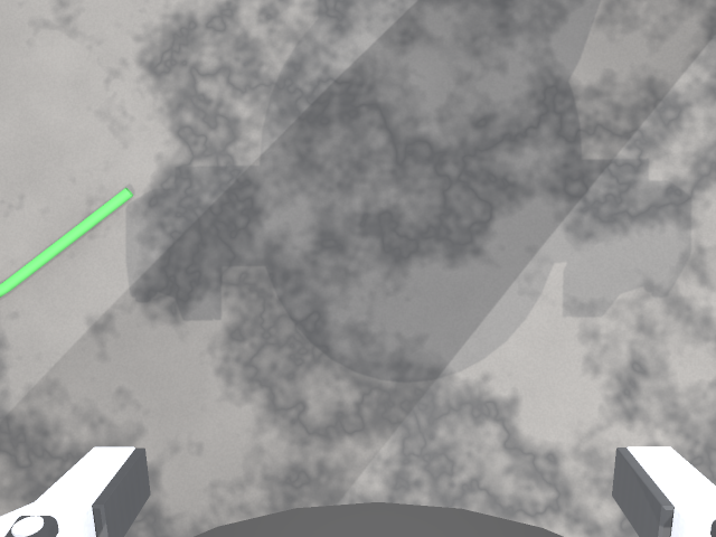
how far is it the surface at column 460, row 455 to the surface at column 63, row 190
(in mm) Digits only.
154

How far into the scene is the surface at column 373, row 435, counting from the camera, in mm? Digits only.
177

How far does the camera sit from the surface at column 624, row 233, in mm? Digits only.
179

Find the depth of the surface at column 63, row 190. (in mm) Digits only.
185

